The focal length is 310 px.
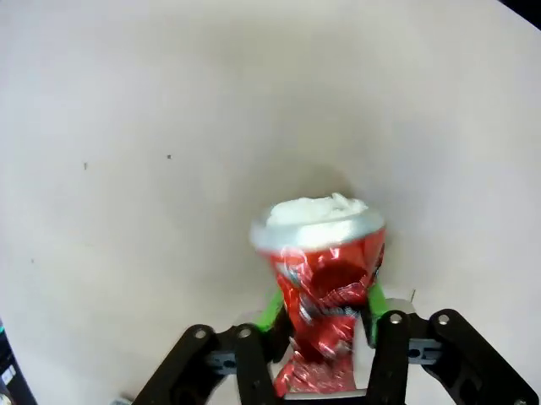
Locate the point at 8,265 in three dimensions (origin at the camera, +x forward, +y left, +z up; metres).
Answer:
(0.174, 0.207, -0.046)

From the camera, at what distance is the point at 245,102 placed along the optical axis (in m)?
0.13

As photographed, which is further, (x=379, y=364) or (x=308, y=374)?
(x=308, y=374)

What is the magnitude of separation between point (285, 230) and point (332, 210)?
0.79 inches

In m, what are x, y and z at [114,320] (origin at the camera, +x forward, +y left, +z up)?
(0.174, 0.102, -0.074)

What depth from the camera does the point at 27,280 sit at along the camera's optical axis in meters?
0.17

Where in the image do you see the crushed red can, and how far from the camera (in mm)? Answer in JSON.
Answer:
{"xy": [325, 294], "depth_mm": 108}

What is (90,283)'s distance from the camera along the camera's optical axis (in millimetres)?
167

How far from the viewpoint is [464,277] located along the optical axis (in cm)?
14.3

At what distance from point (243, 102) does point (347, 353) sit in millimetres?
115

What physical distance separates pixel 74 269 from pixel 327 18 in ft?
0.65

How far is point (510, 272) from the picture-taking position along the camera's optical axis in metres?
0.14

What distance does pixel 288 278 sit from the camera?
0.358ft

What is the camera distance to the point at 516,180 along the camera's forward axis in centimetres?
12.4

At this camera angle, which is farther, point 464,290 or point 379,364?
point 464,290

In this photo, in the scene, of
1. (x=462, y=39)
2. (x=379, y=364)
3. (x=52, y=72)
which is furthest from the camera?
(x=52, y=72)

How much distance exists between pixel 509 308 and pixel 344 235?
14.7cm

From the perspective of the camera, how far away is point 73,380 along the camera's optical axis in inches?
8.15
